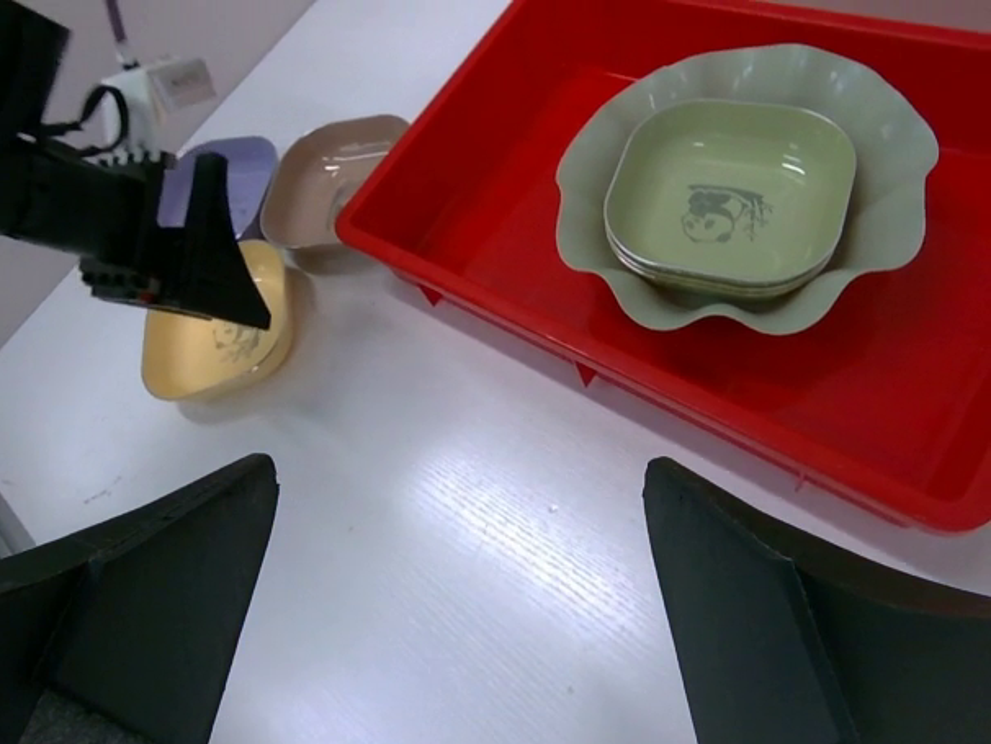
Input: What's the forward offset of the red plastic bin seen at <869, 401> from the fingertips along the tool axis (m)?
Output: Looks like 0.159 m.
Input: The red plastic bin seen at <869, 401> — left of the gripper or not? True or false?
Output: False
